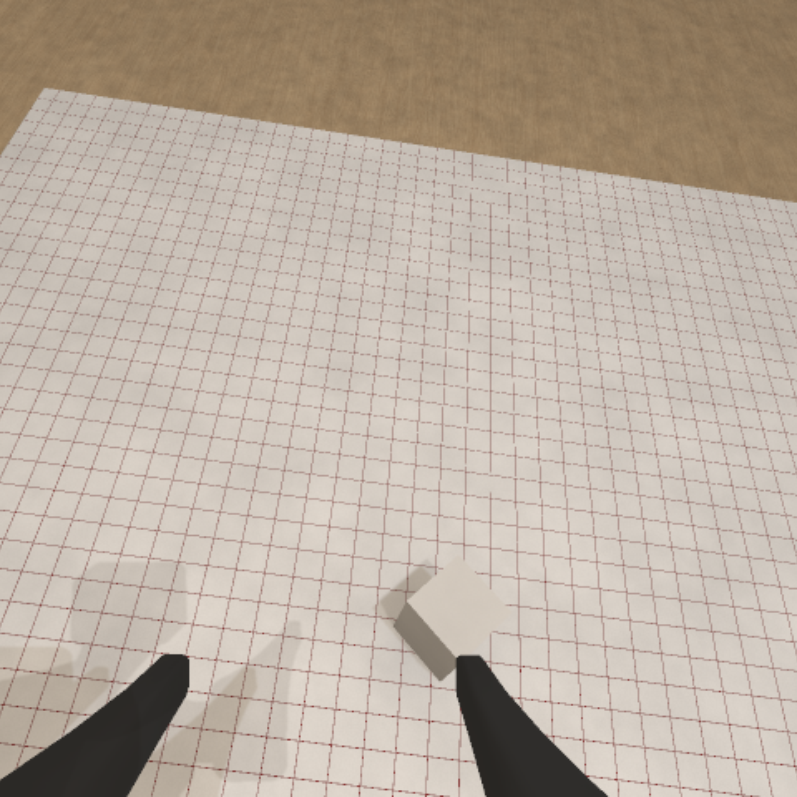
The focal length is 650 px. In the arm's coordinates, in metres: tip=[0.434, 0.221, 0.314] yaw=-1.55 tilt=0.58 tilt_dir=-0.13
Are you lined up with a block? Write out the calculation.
Block: at (450, 616)
Where the gripper would land: (304, 753)
Gap right in the picture ≈ 0.068 m
Gap up in the picture ≈ 0.057 m
Picture right, in the arm's axes = (cos(yaw), sin(yaw)) = (cos(-1.55), sin(-1.55)) = (0.021, -1.000)
Picture up, in the arm's axes = (-sin(yaw), cos(yaw)) = (1.000, 0.021)
Move = gap right * picture right + gap up * picture up = 0.068 * (0.021, -1.000) + 0.057 * (1.000, 0.021) = (0.058, -0.067) m
Goal = tip + move = (0.434, 0.221) + (0.058, -0.067) = (0.492, 0.154) m
Length of the move = sqrt(0.058^2 + (-0.067)^2) = 0.089 m
Lined up (within 0.02 m)? 0.089 >= 0.02, so no
